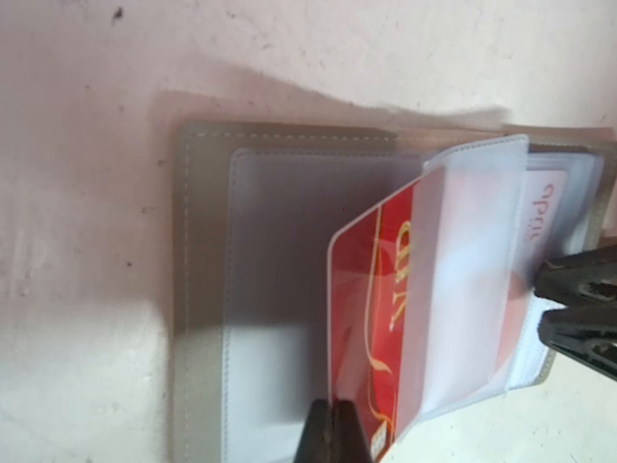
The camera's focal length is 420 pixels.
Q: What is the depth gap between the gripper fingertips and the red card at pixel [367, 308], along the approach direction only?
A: around 2.3 centimetres
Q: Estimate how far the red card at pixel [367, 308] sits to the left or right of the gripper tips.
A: 1.1 centimetres right
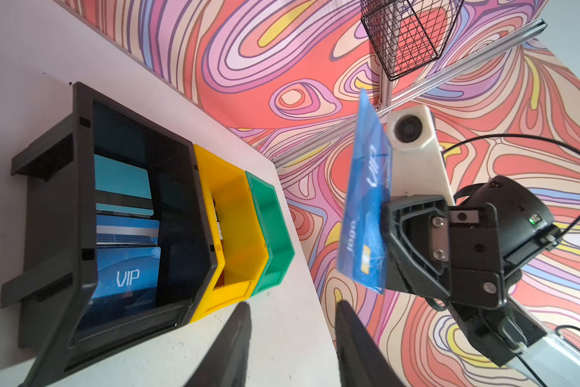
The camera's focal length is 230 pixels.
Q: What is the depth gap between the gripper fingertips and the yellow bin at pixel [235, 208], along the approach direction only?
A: around 25.6 centimetres
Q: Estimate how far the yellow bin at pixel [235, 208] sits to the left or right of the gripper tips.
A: 8.8 centimetres left
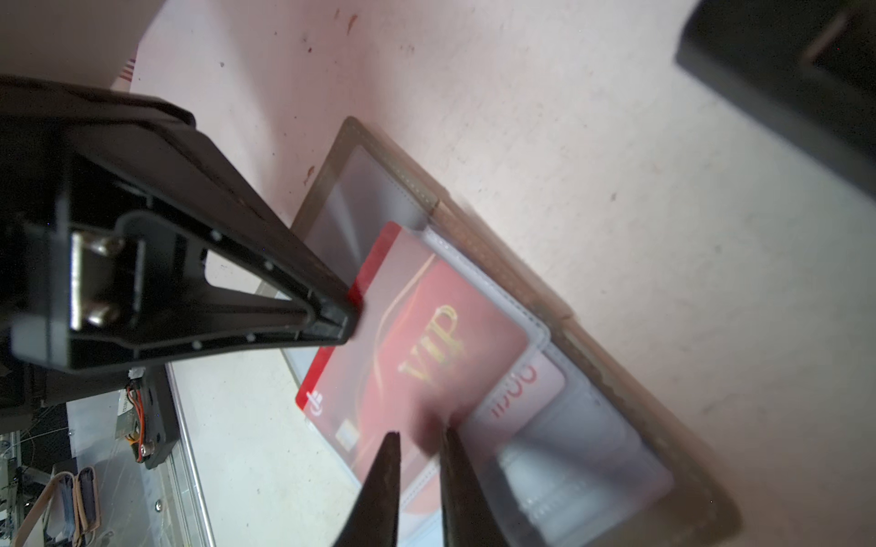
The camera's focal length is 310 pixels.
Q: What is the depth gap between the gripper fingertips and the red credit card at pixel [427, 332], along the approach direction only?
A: around 1.5 centimetres
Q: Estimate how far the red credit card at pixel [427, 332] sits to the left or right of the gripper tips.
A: 0.3 centimetres right
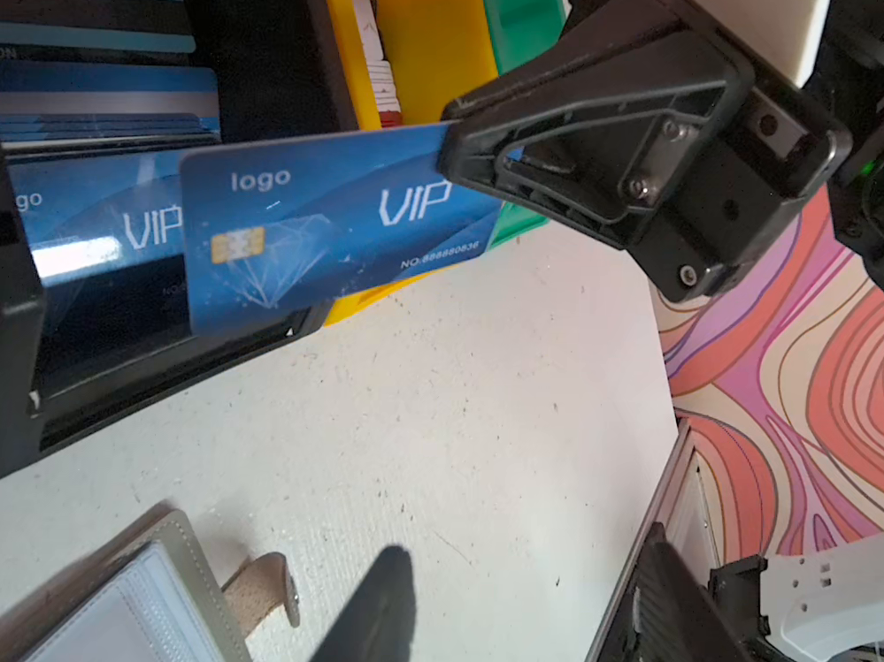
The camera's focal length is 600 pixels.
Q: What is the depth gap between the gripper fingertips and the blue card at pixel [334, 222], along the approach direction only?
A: around 6.4 centimetres
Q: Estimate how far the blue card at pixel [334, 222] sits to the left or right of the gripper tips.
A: 4.3 centimetres left
